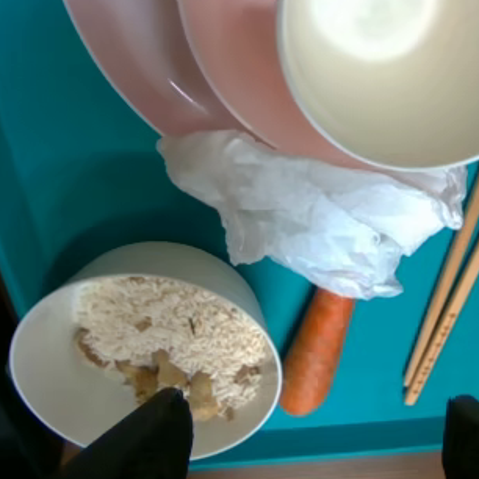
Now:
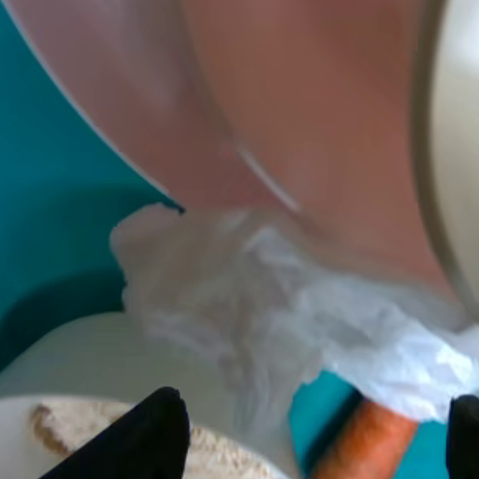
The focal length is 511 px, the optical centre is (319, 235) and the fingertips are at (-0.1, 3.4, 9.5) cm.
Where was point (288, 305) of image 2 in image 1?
[250, 185]
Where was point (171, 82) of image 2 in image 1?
[166, 63]
